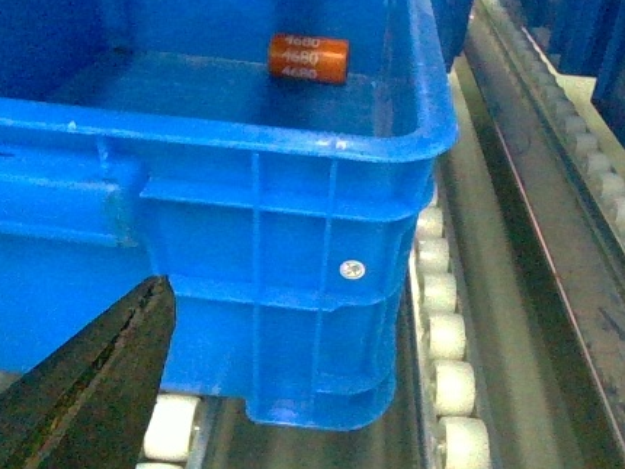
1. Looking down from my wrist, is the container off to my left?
Yep
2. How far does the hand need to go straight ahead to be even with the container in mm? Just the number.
95
